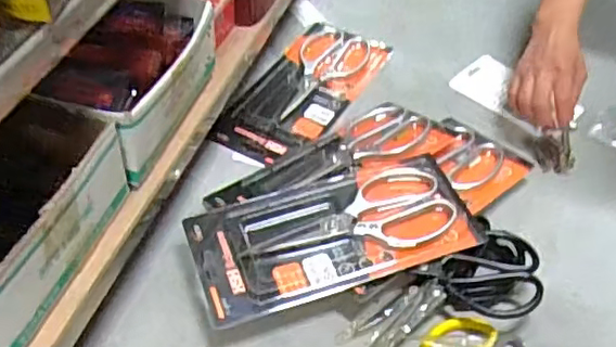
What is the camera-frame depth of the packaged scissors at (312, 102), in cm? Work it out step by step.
Edges: (361, 35), (243, 154)
Actual span across the view ≈ 21.8 cm
Apparent span = √((361 − 243)² + (154 − 35)²) = 168 px
Focal length ≈ 660 px
Distance = focal length × actual span ÷ apparent span = 660 × 21.8 ÷ 168 = 85.6 cm
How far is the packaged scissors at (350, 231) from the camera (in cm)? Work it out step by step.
Edges: (198, 277), (458, 195)
Actual span across the view ≈ 27.7 cm
Apparent span = √((458 − 198)² + (277 − 195)²) = 273 px
Distance = focal length × actual span ÷ apparent span = 660 × 27.7 ÷ 273 = 67.0 cm
